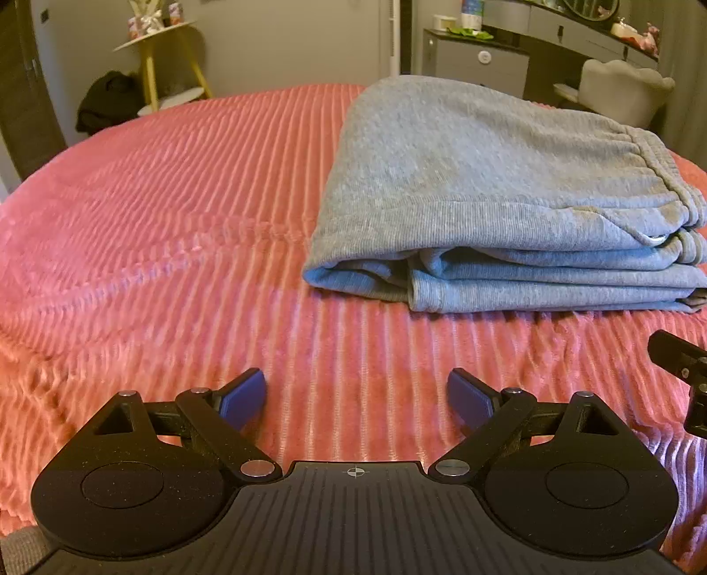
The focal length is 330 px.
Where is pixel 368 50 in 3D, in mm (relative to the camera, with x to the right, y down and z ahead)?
(58, -1224, 1357)

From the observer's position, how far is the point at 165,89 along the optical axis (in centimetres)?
140.0

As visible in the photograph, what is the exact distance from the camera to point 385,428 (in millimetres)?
149

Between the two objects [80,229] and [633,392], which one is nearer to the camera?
[633,392]

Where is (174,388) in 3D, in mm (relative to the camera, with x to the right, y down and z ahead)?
(-103, 53, 161)

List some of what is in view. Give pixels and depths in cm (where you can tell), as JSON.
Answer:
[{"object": "grey sweatpants", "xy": [486, 186]}, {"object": "pink ribbed bedspread", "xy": [177, 221], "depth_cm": 25.1}]

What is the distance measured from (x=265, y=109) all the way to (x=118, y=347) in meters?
0.35

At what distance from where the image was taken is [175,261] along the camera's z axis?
0.728 ft

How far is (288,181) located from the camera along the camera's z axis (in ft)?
0.91

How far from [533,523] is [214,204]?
0.957 ft

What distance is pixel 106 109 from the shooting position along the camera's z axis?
1145 mm

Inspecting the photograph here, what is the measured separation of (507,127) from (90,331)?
1.203ft

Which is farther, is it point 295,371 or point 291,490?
point 295,371

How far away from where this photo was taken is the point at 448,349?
17.7 centimetres

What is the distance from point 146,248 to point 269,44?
1670 mm

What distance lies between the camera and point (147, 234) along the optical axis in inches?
9.59

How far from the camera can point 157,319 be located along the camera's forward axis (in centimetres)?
19.1
